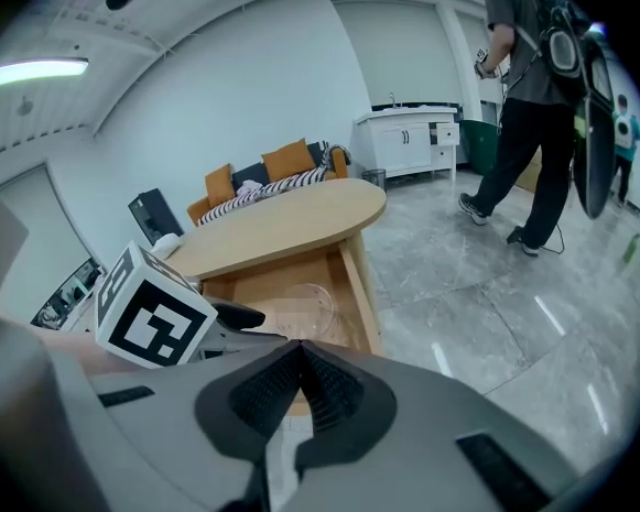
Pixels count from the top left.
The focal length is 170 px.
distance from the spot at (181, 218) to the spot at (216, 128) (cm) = 145.3
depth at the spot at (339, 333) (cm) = 28.0
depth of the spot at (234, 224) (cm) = 52.5
